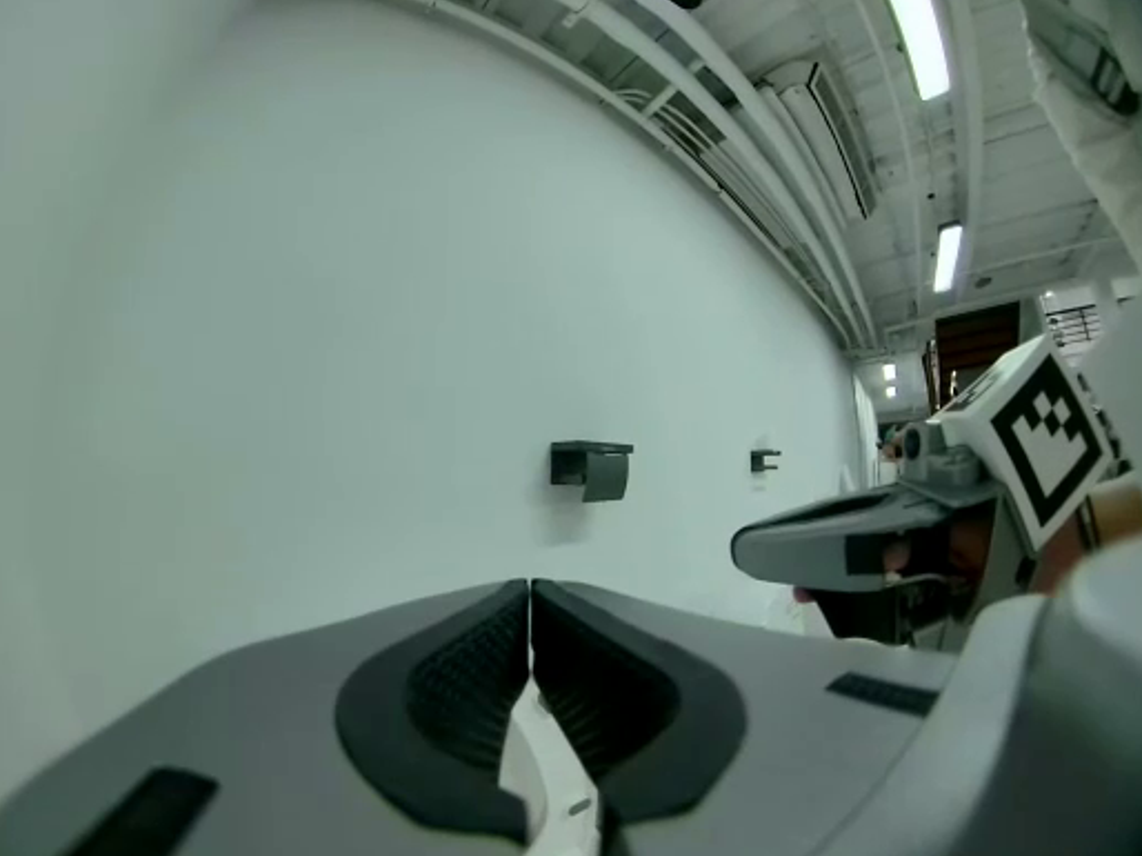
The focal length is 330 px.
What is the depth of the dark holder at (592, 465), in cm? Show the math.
Actual span ≈ 17.4 cm
Edges: (552, 471), (627, 471)
Span in pixels = 627 − 552 = 75 px
Depth = focal length × actual span ÷ span in pixels = 330 × 17.4 ÷ 75 = 76.6 cm
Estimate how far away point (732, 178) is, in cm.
149.4
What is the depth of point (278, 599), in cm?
44.7
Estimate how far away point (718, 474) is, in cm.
117.3
